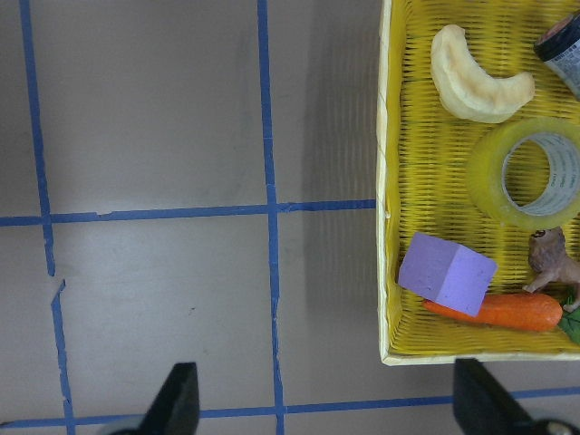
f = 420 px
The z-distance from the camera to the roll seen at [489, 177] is 41.0 cm.
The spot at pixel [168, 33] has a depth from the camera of 43.3 cm.
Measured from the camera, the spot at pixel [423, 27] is 43.3 cm away.
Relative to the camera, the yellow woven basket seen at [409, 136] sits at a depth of 44.9 cm.
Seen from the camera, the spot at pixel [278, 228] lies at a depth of 46.4 cm.
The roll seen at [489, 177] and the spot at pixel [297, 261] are 21.5 cm apart.
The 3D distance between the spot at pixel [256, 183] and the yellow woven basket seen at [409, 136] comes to 17.1 cm.
